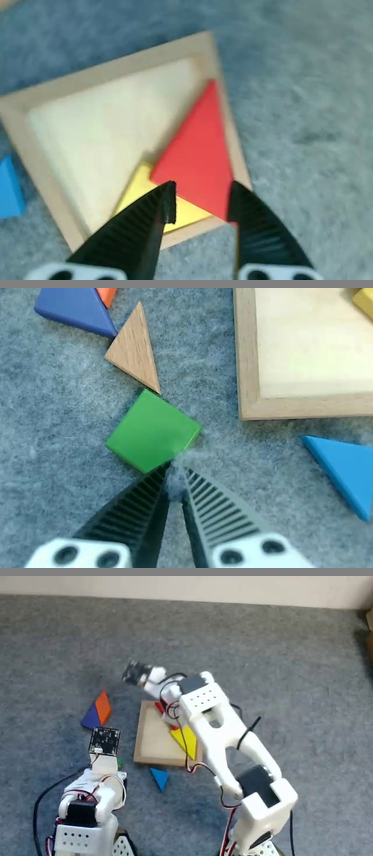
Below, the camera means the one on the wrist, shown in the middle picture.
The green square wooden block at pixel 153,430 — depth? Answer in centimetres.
12.9 centimetres

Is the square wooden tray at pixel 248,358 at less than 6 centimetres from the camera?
no

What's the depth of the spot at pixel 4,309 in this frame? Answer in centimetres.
15.0 centimetres

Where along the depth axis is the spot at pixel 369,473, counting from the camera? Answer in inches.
4.8 inches

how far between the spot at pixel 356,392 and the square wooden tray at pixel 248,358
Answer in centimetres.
5.7 centimetres

